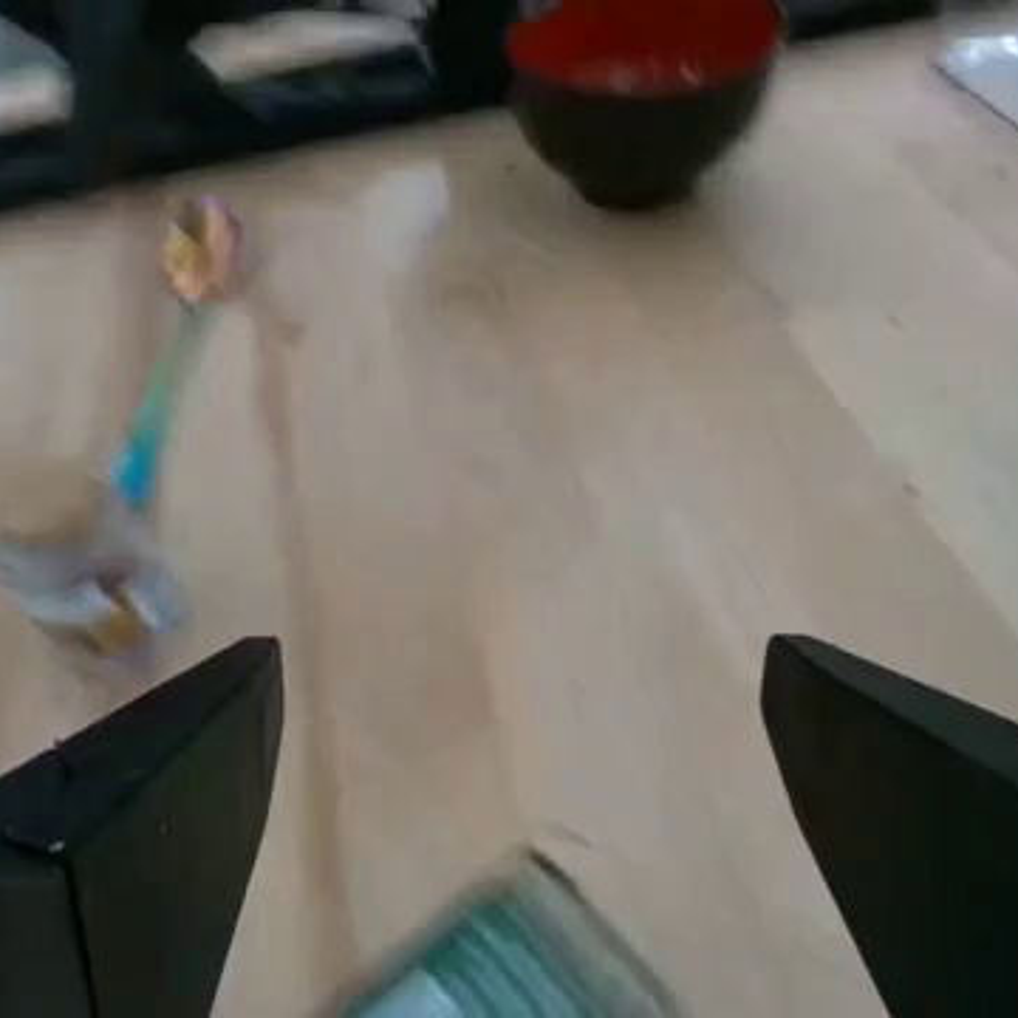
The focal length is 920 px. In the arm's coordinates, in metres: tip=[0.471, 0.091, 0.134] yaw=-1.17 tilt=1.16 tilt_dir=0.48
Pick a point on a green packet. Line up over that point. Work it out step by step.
Green packet: pixel (524, 957)
Spot straight below the gripper: (567, 938)
Error right in the picture ≈ -0.008 m
Error up in the picture ≈ -0.003 m
Picture right, in the arm's axes = (cos(yaw), sin(yaw)) = (cos(-1.17), sin(-1.17)) = (0.390, -0.921)
Picture up, in the arm's axes = (-sin(yaw), cos(yaw)) = (0.921, 0.390)
Move = error right · picture right + error up · picture up = -0.008 · (0.390, -0.921) + (-0.003) · (0.921, 0.390) = (-0.006, 0.006) m
New position = tip + move = (0.471, 0.091) + (-0.006, 0.006) = (0.465, 0.097) m
Length of the move = √((-0.006)² + 0.006²) = 0.008 m
Lined up already (within 0.02 m)? 0.008 < 0.02, so yes
